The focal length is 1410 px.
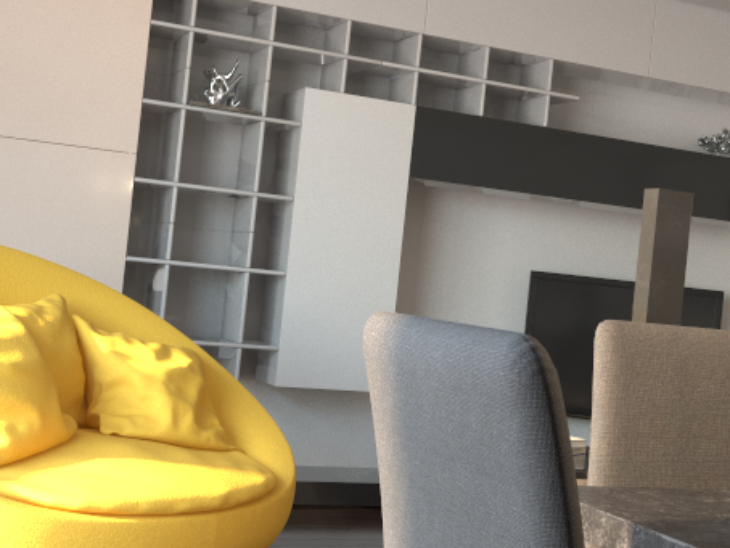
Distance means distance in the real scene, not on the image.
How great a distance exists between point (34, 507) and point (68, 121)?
2588mm

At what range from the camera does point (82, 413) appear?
4.58 m

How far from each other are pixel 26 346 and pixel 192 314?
2.35 m

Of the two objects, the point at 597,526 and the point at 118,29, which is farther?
the point at 118,29

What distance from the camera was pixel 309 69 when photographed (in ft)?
21.8

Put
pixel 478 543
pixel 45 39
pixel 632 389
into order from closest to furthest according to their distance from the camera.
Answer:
pixel 478 543 < pixel 632 389 < pixel 45 39

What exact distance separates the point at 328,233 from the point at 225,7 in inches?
42.4

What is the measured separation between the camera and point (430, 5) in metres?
6.41

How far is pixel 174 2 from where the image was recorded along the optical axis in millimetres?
6461

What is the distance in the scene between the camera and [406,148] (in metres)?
6.40

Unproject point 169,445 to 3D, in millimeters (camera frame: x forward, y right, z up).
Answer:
(4413, -556, -507)

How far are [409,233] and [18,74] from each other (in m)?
1.83

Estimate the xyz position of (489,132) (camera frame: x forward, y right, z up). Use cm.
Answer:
(651, 56, 65)

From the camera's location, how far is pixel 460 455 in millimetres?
1072

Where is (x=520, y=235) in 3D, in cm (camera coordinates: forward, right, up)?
(698, 75, 19)

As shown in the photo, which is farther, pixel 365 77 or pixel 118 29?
pixel 365 77

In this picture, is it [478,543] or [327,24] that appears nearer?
[478,543]

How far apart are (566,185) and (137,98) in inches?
75.5

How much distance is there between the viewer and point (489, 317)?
6948mm

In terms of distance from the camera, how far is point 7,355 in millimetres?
4072

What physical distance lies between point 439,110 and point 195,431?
243 cm

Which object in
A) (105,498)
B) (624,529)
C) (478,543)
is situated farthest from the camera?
(105,498)

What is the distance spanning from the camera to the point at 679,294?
3.27 metres
